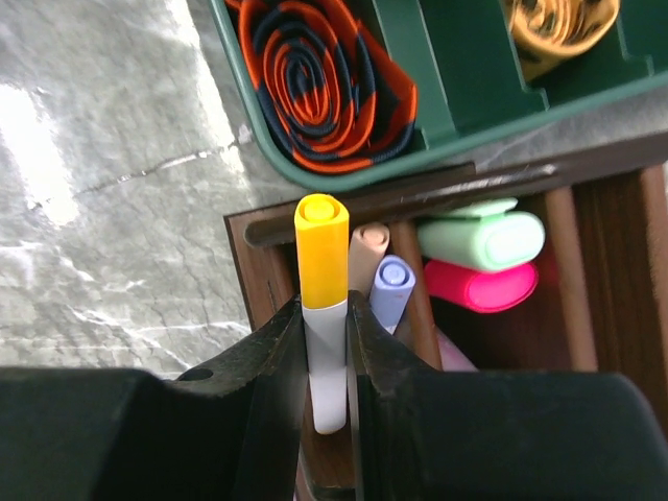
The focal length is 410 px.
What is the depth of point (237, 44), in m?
0.142
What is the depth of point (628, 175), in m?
0.123
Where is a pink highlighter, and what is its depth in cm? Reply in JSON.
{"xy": [483, 292], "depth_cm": 12.3}
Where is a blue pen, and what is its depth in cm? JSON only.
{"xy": [395, 277], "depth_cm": 12.6}
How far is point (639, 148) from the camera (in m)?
0.118
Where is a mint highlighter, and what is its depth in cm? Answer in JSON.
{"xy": [487, 237], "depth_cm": 11.2}
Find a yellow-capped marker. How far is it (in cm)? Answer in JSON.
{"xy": [320, 216], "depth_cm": 9.0}
